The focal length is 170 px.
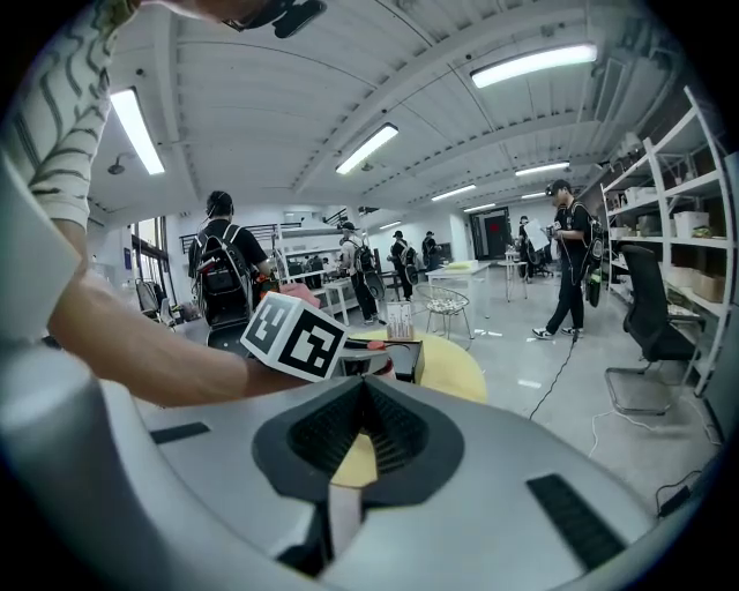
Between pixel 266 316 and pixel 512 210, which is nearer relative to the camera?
pixel 266 316

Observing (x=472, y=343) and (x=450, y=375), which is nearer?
(x=450, y=375)

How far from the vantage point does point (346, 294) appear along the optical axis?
3.747 metres

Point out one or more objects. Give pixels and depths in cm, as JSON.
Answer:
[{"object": "box", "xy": [405, 357], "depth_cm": 42.3}]

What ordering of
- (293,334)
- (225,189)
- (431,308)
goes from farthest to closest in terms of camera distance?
(225,189)
(431,308)
(293,334)

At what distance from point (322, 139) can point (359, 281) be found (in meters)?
2.178

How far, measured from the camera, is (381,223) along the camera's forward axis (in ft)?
15.800

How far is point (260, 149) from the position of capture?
5.949ft

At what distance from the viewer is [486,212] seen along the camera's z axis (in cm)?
427.9

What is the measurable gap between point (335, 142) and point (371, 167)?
721 mm

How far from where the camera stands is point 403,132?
203.7 cm

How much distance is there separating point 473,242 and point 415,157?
308.4 centimetres

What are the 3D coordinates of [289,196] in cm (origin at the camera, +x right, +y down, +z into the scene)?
(-169.3, -205.0, 326.9)

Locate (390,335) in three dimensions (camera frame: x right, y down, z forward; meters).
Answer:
(0.086, 0.165, 0.669)

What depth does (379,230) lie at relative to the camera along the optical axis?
16.070 ft

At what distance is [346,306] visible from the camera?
11.716 feet

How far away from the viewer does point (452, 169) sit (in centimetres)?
326.0

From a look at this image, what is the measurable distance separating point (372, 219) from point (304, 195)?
2.076 meters
